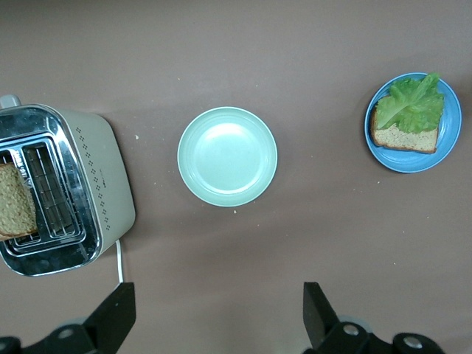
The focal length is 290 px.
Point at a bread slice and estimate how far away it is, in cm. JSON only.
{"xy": [17, 204], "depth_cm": 41.0}
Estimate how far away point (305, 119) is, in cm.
58.3
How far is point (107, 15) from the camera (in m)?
0.546
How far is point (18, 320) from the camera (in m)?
0.630
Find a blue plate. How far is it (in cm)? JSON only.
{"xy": [400, 161], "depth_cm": 58.8}
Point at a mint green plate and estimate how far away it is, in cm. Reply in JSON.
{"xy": [226, 155], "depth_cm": 58.4}
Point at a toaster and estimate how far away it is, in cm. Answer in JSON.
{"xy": [64, 151], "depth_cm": 40.4}
